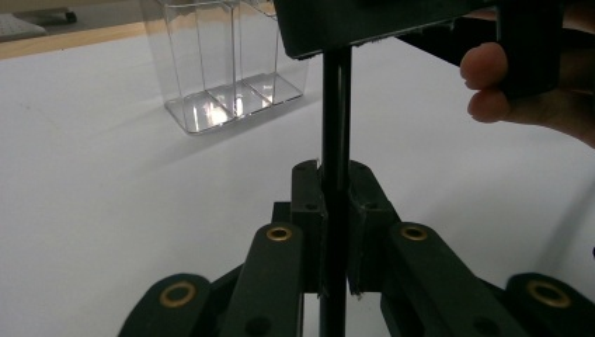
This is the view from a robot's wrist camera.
Q: Note to self: check how much farther the spot at (x=439, y=197) is from the camera than the slim black-handled makeup brush at (x=336, y=106). Use cm.
A: About 16.1 centimeters further away.
Q: Is the spot at (x=404, y=125) more in the foreground than the spot at (x=382, y=170)?
A: no
Q: Now determine: the spot at (x=235, y=159) or the spot at (x=378, y=115), which is farther from the camera?
A: The spot at (x=378, y=115) is further.
Q: what depth is the spot at (x=68, y=259) at
Use cm.
A: Close to 17.1 centimeters.
Q: depth of the spot at (x=49, y=289)
Use cm.
A: Around 15.8 centimeters.
Q: Let me check the distance from the spot at (x=439, y=197) to the slim black-handled makeup brush at (x=336, y=106). Use cm.
A: Around 19.4 centimeters, point to point.
